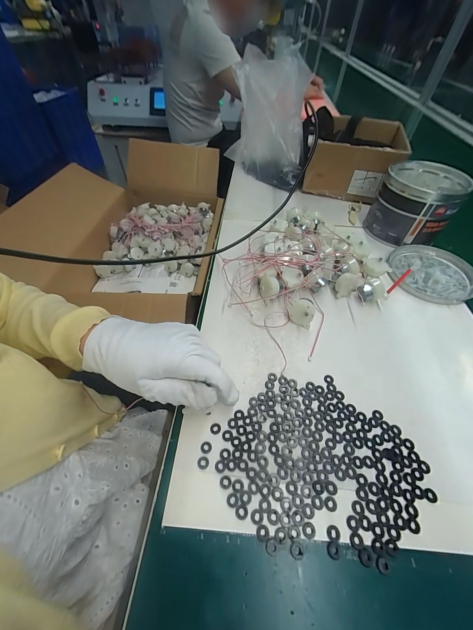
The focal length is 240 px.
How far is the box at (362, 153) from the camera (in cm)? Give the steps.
Edge pixels: (318, 141), (408, 158)
Real size ~ 21.4 cm
Apparent size = sqrt((408 - 318)**2 + (158 - 141)**2) = 92 px
Distance from the camera = focal length * real size / apparent size = 240 * 21.4 / 92 = 55.8 cm
